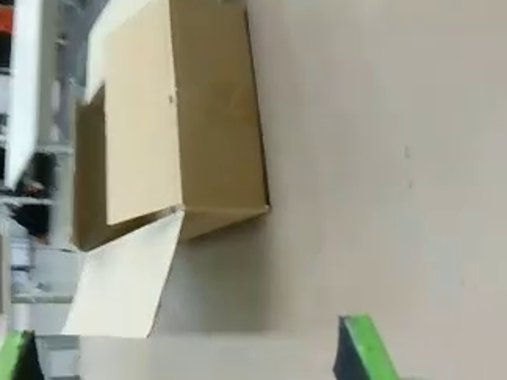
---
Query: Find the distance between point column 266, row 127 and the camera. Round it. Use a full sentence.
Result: Point column 266, row 127 has a depth from the camera of 61cm.
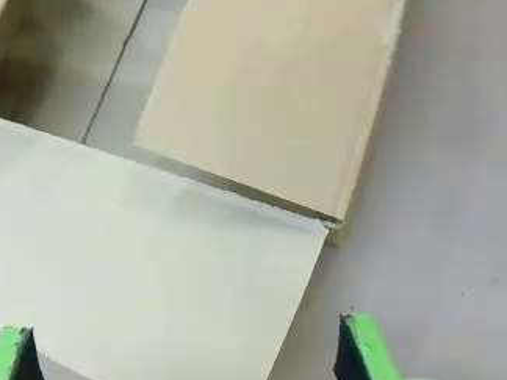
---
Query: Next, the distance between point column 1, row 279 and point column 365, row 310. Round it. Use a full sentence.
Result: Taking depth into account, point column 1, row 279 and point column 365, row 310 are 25cm apart.
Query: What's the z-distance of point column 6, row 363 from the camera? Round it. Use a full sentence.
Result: Point column 6, row 363 sits 12cm from the camera.
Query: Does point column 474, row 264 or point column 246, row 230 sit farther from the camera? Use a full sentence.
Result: For point column 474, row 264 versus point column 246, row 230, the deeper object is point column 474, row 264.
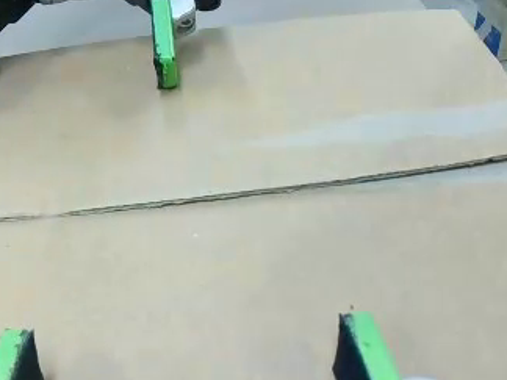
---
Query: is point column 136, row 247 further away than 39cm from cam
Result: No
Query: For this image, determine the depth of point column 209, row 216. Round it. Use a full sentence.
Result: From the lens, point column 209, row 216 is about 18cm away.
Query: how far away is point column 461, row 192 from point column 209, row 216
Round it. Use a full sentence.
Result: A straight line from point column 209, row 216 to point column 461, row 192 would be 9cm long.
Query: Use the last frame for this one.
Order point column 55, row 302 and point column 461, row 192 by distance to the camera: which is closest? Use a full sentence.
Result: Between point column 461, row 192 and point column 55, row 302, the nearer to the camera turns out to be point column 55, row 302.
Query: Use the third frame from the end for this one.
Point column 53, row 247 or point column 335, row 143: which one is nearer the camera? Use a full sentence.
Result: Comparing point column 53, row 247 and point column 335, row 143, the smaller distance from the camera belongs to point column 335, row 143.
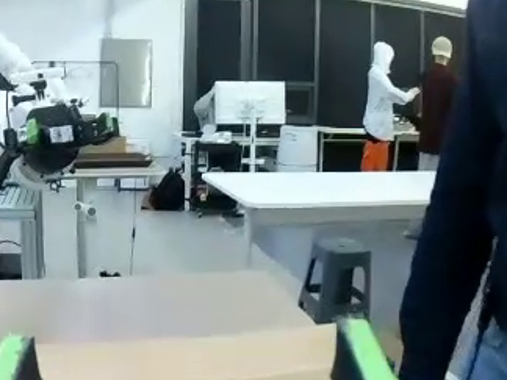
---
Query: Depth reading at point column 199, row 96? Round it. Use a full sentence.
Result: The z-distance from the camera to point column 199, row 96 is 565cm.
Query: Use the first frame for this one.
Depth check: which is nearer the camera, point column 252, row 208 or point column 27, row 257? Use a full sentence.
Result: In the comparison between point column 252, row 208 and point column 27, row 257, the closer to the camera is point column 252, row 208.
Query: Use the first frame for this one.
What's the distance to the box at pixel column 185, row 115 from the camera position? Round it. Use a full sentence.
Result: Along the camera's viewing axis, the box at pixel column 185, row 115 is 57cm out.
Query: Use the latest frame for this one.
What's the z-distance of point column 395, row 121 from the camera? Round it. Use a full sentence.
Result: Point column 395, row 121 has a depth from the camera of 506cm.
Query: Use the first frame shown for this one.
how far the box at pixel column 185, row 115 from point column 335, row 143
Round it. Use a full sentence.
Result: The straight-line distance between the box at pixel column 185, row 115 and point column 335, row 143 is 16cm.
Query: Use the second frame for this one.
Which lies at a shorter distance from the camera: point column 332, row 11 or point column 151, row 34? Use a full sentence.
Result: For point column 332, row 11 versus point column 151, row 34, closer to the camera is point column 332, row 11.
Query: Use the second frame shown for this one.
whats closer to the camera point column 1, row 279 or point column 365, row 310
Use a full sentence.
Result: Measured from the camera, the closer of point column 1, row 279 and point column 365, row 310 is point column 1, row 279.
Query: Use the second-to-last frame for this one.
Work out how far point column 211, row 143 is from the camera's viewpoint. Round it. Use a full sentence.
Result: The distance between the lens and point column 211, row 143 is 22cm.
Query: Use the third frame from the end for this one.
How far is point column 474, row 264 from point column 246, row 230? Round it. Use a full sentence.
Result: The distance from point column 474, row 264 to point column 246, row 230 is 18cm.
